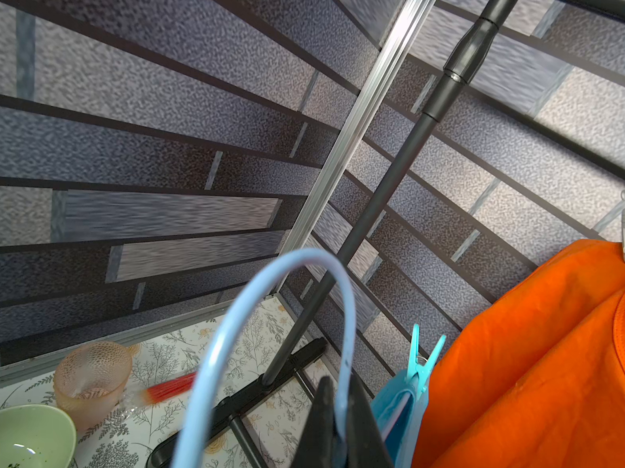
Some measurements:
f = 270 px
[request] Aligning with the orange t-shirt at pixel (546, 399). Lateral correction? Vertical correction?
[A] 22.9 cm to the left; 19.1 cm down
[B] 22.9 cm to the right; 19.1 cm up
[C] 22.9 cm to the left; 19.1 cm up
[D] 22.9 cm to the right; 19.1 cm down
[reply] D
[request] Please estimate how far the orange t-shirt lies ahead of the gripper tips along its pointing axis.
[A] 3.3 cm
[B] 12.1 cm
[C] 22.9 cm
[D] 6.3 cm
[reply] B
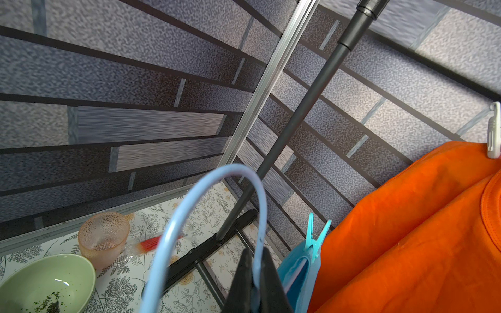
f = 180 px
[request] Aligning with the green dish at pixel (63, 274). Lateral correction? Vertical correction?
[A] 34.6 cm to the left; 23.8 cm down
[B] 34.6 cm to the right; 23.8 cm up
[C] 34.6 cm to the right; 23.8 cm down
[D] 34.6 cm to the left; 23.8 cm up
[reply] A
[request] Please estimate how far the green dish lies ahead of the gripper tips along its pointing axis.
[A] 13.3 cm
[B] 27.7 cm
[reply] A
